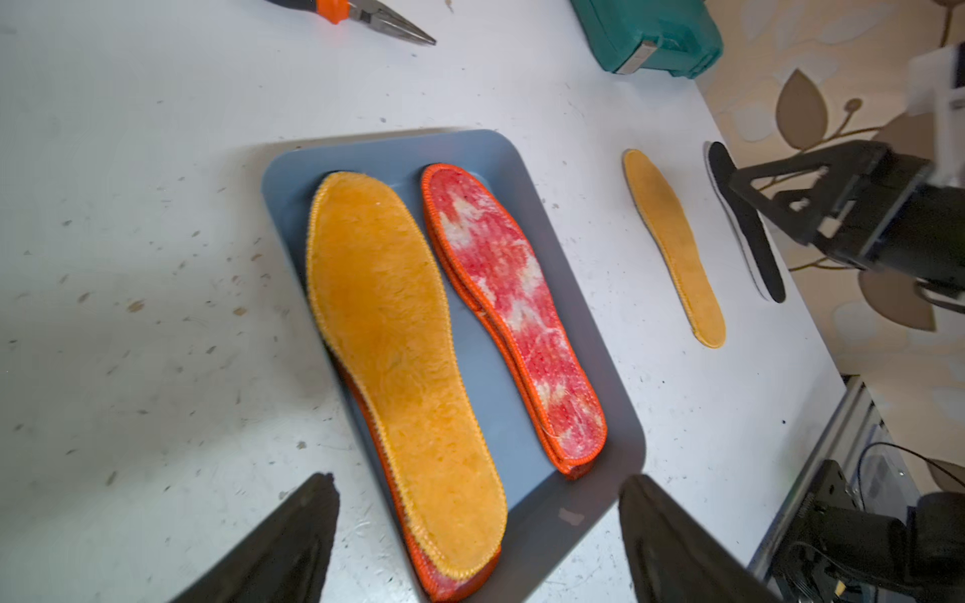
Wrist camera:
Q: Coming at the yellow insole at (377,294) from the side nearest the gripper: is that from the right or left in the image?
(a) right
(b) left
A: a
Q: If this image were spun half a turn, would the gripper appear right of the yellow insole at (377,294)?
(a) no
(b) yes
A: a
